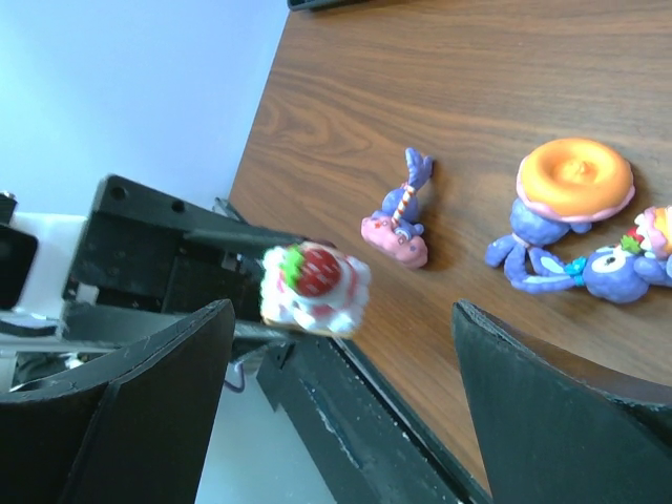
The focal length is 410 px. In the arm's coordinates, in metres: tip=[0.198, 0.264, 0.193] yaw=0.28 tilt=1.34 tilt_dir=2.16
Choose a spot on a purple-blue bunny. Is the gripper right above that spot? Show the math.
Purple-blue bunny: pixel (610, 273)
Going straight down, the gripper lands at: (568, 341)
Gap right in the picture ≈ 0.041 m
Gap up in the picture ≈ 0.029 m
Picture right, in the arm's axes = (cos(yaw), sin(yaw)) = (cos(0.28), sin(0.28)) = (0.961, 0.276)
Picture up, in the arm's axes = (-sin(yaw), cos(yaw)) = (-0.276, 0.961)
Move = gap right · picture right + gap up · picture up = 0.041 · (0.961, 0.276) + 0.029 · (-0.276, 0.961) = (0.031, 0.039) m
New position = tip + move = (0.198, 0.264) + (0.031, 0.039) = (0.229, 0.303) m
Length of the move = √(0.031² + 0.039²) = 0.050 m
Lined up (within 0.02 m)? 0.050 ≥ 0.02, so no
